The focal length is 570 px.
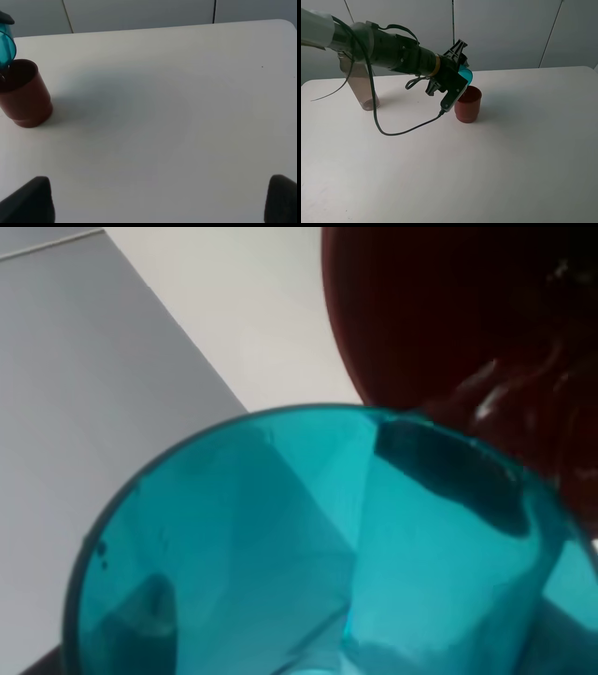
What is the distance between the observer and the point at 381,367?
0.136 m

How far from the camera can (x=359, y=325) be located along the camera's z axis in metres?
0.130

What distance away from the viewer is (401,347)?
5.49 inches
